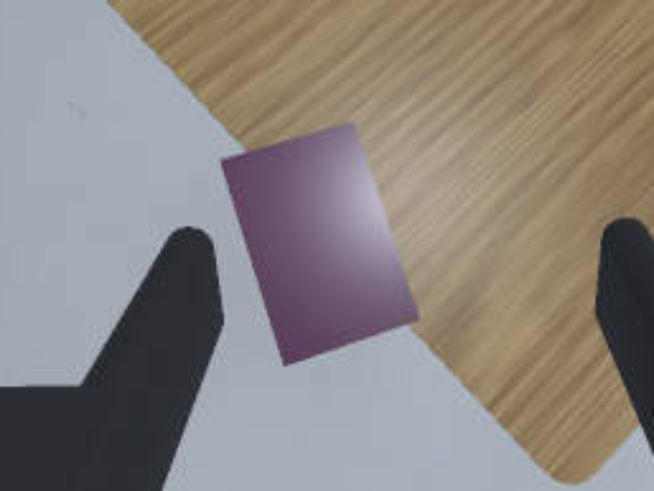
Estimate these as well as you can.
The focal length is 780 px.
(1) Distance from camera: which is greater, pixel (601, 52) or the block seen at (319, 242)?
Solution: Probably pixel (601, 52).
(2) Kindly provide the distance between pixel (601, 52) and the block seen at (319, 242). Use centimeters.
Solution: roughly 8.9 centimeters
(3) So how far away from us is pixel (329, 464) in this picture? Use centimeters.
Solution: 17.6 centimeters from the camera.
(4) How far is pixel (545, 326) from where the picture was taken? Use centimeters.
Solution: Maybe 17.9 centimeters.
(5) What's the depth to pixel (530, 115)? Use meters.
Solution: Roughly 0.185 meters from the viewpoint.
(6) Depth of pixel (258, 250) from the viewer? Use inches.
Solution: Depth: 6.3 inches.
